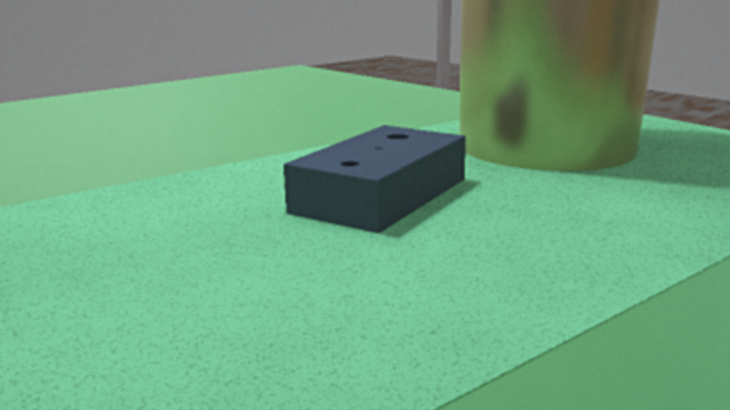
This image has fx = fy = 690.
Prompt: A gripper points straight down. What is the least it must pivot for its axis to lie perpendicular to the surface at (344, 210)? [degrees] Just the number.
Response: 90

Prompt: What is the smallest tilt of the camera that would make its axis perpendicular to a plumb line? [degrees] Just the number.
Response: 19

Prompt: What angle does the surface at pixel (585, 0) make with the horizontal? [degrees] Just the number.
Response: 89

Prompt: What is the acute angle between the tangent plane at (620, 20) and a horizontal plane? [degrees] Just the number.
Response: 89

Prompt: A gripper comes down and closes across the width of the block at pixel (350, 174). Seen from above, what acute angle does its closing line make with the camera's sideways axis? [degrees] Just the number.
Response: 32

